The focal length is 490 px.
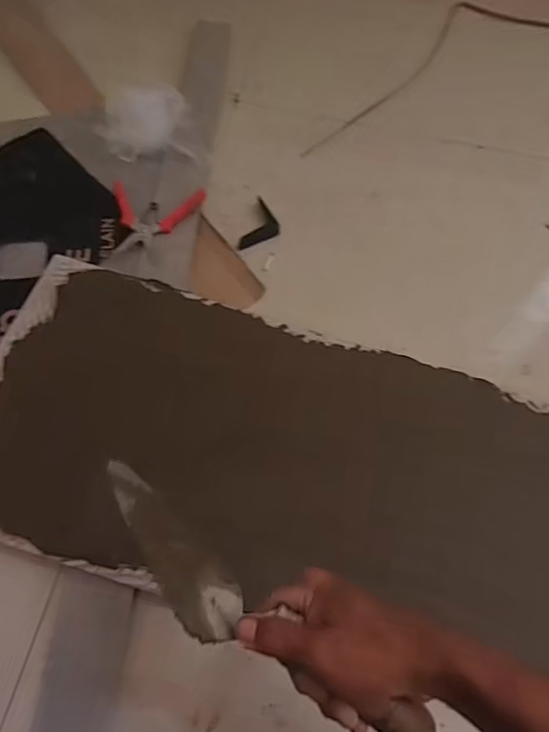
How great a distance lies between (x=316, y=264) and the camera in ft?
2.62

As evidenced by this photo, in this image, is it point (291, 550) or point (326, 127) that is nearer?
point (291, 550)

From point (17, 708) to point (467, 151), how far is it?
99.8cm

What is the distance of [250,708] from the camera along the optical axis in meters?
0.51

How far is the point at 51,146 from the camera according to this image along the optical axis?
2.633 feet

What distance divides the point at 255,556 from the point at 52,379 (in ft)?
1.33

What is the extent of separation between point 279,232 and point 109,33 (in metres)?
0.66

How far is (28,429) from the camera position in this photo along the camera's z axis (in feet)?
2.02

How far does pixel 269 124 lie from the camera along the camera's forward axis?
864 mm

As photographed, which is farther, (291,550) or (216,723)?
(291,550)

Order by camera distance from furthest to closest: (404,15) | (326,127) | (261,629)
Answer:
(404,15) → (326,127) → (261,629)

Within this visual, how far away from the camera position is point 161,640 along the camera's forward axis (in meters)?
0.53

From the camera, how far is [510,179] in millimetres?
831

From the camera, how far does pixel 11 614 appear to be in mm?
533

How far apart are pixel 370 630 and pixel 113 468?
0.23 meters

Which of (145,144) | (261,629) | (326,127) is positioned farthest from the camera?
(326,127)

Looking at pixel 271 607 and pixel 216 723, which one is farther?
pixel 216 723

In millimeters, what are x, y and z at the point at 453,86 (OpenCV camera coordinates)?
(328, -512, 902)

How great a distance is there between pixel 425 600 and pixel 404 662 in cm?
42.8

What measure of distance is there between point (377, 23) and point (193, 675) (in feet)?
3.84

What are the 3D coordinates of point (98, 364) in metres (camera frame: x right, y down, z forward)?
(-0.244, -0.001, 0.684)

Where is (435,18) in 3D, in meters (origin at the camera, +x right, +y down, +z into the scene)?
(0.320, -0.691, 0.980)

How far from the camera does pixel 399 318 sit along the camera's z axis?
0.80 m
